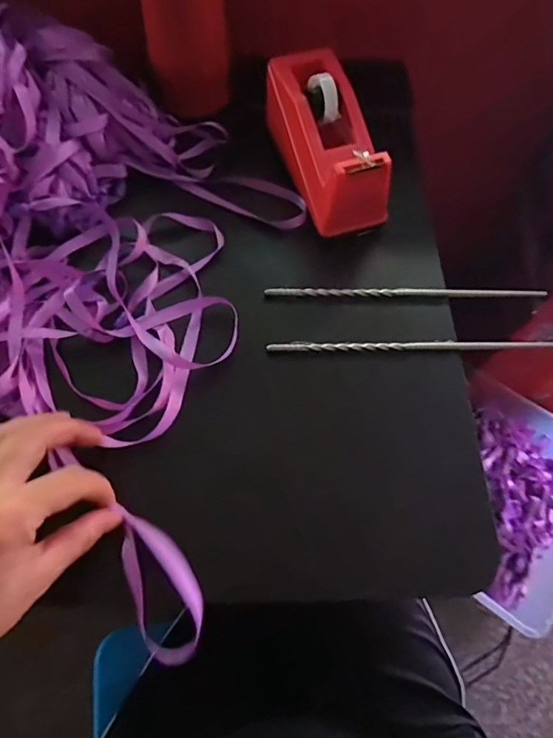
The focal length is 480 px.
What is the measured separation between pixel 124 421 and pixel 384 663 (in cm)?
30.1

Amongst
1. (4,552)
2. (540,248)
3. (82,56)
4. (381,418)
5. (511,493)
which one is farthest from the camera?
(511,493)

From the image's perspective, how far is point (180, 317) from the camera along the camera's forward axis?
1.186ft

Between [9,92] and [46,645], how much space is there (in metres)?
0.975

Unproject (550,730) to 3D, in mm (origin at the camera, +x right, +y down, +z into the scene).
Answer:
(525, 694, 915)

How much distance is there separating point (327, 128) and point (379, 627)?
0.424 metres

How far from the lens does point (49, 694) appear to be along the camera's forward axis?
36.20 inches

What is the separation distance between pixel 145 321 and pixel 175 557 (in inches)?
6.63

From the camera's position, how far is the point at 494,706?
0.919m

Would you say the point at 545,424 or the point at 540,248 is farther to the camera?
the point at 545,424

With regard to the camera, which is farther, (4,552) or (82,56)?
(82,56)

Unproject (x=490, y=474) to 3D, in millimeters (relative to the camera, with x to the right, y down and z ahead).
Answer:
(310, 153, 692)

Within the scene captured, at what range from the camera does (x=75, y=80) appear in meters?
0.405

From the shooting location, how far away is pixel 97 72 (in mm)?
419

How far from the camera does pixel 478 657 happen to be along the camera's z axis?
37.26 inches

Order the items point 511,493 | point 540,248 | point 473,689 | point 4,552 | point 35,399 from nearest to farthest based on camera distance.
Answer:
point 4,552 → point 35,399 → point 540,248 → point 511,493 → point 473,689

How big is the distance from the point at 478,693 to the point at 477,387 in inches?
25.00

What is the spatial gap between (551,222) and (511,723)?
0.925 m

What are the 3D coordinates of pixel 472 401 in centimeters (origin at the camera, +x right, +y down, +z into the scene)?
(30.2, 5.0, 73.8)

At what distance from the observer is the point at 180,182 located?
1.394 ft

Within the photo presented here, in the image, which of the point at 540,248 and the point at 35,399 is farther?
the point at 540,248

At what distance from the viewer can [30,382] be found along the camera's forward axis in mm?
331

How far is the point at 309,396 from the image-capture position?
1.201 ft
